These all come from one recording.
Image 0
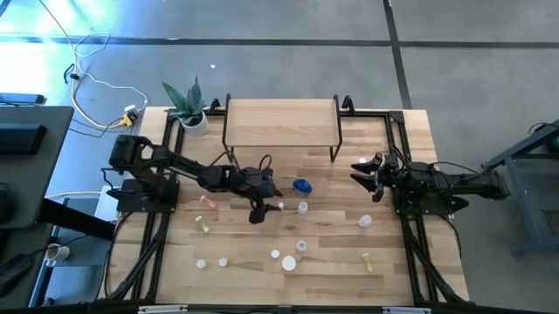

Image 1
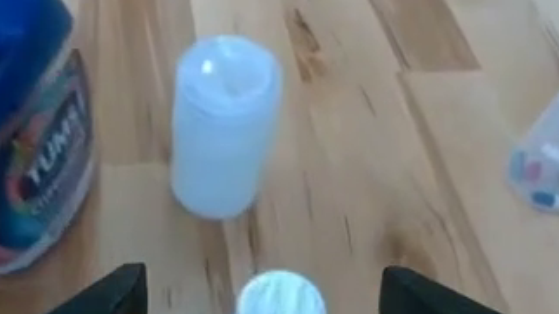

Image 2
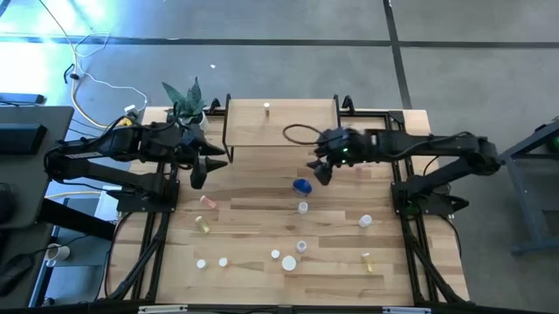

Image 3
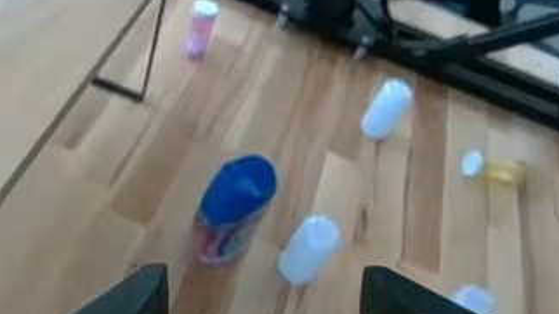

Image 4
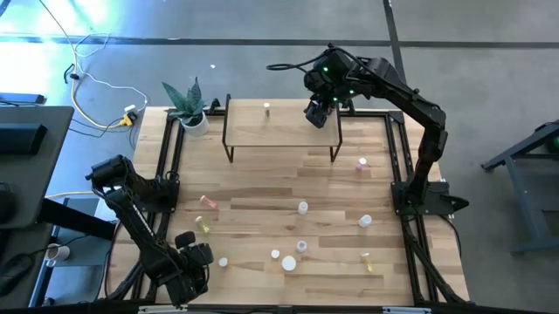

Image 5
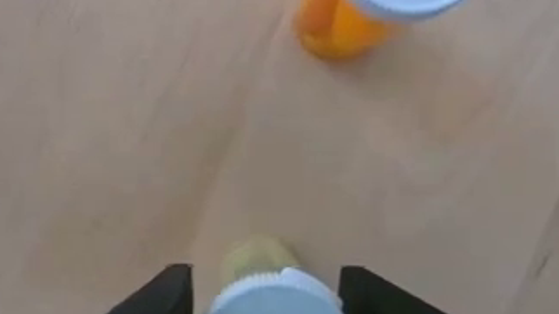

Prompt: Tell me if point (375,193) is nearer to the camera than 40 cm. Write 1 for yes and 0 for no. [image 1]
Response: 1

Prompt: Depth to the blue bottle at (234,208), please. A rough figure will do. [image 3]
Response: Looking through the camera, the blue bottle at (234,208) is about 41 cm away.

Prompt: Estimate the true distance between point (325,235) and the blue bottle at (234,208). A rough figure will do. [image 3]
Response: A string stretched from point (325,235) to the blue bottle at (234,208) would measure 8 cm.

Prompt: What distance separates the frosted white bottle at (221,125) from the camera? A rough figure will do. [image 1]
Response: The camera is separated from the frosted white bottle at (221,125) by 17 cm.

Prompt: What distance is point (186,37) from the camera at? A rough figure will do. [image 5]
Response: The range from the camera to point (186,37) is 15 cm.

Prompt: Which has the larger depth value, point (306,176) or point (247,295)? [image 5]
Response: Between point (247,295) and point (306,176), the one that lies farther from the camera is point (306,176).

